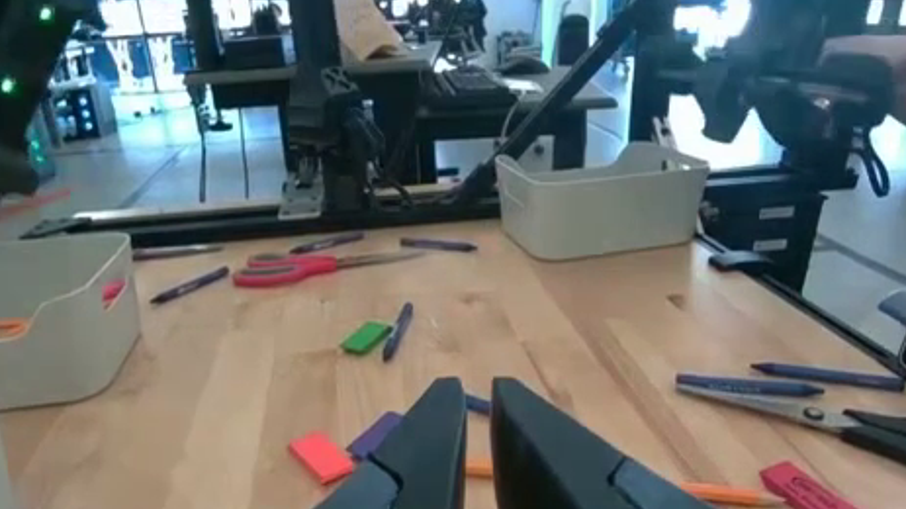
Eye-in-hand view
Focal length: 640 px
<question>Am I, at my fingertips, closer than 40 inches to the green eraser? Answer yes or no.</question>
<answer>Yes.</answer>
<question>From the jaws, how far left or right is the dark blue pen at 887,382? (in inches) Reply in plain English.</question>
<answer>Roughly 11.4 inches to the right.</answer>
<question>Camera distance of the dark blue pen at 887,382? (in inches) Reply in plain English.</question>
<answer>Roughly 15.9 inches from the viewpoint.</answer>
